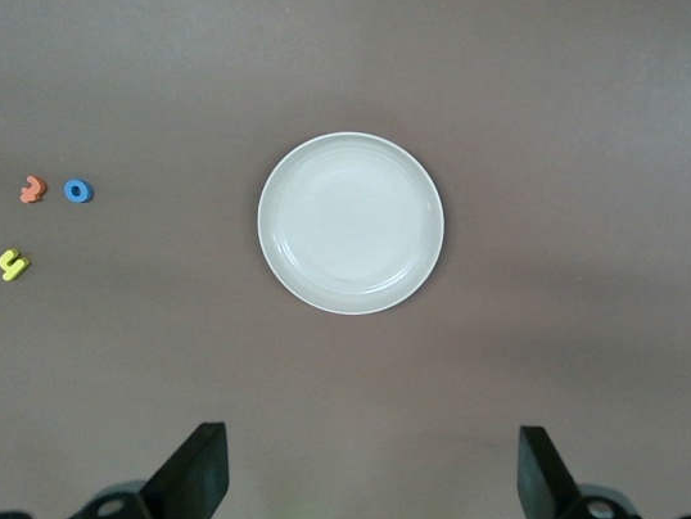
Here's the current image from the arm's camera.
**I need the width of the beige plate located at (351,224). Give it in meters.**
0.199 m

